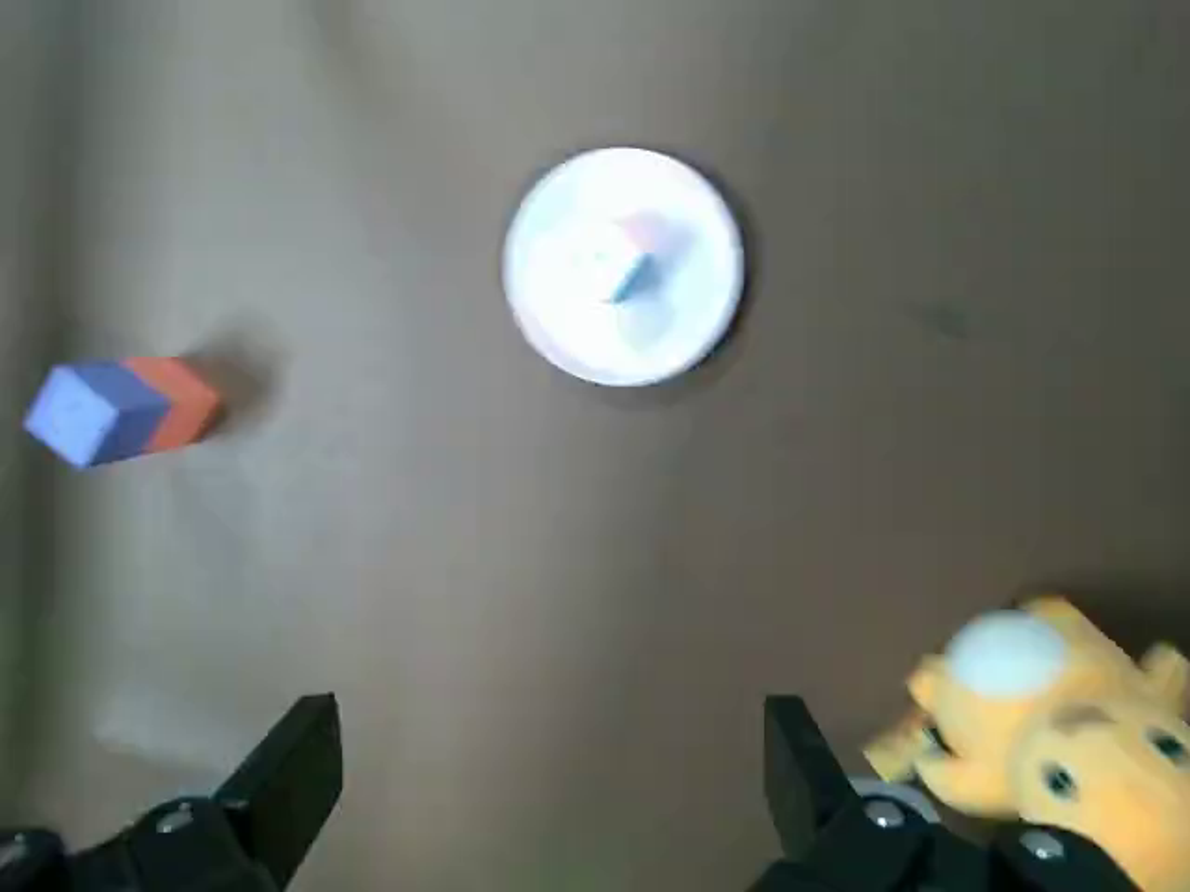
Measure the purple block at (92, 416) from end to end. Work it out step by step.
Actual size ≈ 8.3 cm
Edges: (65, 457), (124, 369)
Apparent size = √((124 − 65)² + (457 − 369)²) = 106 px
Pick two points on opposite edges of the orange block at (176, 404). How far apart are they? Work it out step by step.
Actual size ≈ 8.2 cm
Edges: (167, 358), (185, 445)
Apparent size = √((185 − 167)² + (445 − 358)²) = 89 px
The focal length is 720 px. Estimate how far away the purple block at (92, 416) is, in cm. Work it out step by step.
Depth = focal length × actual size / apparent size = 720 × 8.3 / 106 = 56.4 cm
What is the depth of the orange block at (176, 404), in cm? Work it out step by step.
Depth = focal length × actual size / apparent size = 720 × 8.2 / 89 = 66.3 cm
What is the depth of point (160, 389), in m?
0.613
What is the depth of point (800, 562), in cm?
61.3
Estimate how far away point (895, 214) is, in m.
0.556
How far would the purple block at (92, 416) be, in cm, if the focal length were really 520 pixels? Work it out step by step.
Depth = focal length × actual size / apparent size = 520 × 8.3 / 106 = 40.7 cm
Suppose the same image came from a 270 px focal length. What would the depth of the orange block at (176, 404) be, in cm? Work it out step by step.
Depth = focal length × actual size / apparent size = 270 × 8.2 / 89 = 24.9 cm
